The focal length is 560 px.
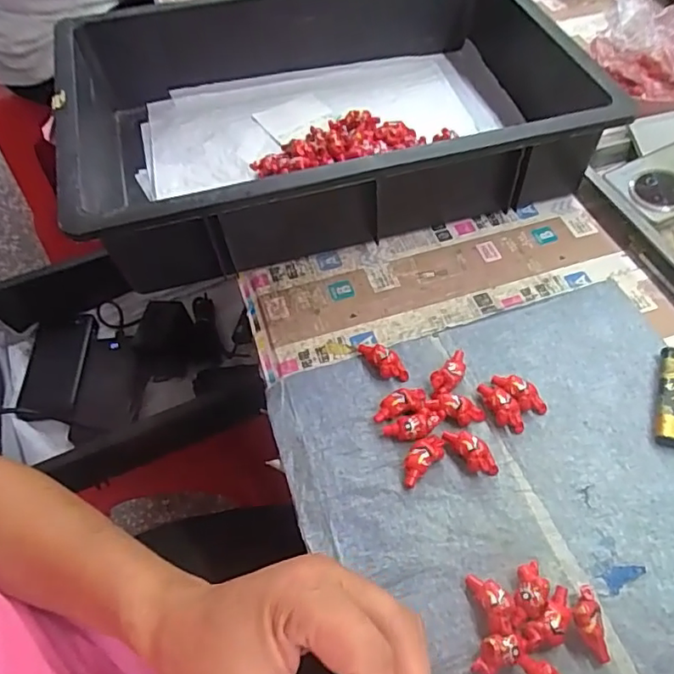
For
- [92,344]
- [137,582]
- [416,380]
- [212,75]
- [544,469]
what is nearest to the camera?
[137,582]

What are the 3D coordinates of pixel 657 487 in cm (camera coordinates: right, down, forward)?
(20.8, 9.8, 33.7)

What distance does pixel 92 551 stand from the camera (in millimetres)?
295

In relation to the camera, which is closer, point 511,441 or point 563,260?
point 511,441

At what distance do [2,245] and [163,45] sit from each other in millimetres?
1265

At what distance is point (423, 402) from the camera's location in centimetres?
38.0

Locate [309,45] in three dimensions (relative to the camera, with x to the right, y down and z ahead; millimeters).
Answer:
(-26, -310, 630)

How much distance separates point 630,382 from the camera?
0.388 metres

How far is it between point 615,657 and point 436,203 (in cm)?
34.9

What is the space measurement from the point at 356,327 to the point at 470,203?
152 millimetres

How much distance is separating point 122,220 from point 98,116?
237mm

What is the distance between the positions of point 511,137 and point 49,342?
0.647 m

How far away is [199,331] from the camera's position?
2.472ft

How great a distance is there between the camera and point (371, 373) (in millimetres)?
409

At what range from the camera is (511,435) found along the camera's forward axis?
36.9 cm

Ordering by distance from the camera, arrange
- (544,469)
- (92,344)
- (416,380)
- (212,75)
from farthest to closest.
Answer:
(92,344)
(212,75)
(416,380)
(544,469)

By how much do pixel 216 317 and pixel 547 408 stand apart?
541 millimetres

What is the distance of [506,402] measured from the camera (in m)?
0.372

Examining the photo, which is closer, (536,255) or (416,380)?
(416,380)

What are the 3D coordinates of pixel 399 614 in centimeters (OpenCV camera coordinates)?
(2.6, 11.6, 22.1)

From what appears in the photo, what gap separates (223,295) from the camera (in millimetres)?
813

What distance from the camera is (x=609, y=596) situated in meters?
0.301

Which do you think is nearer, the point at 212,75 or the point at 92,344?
the point at 212,75
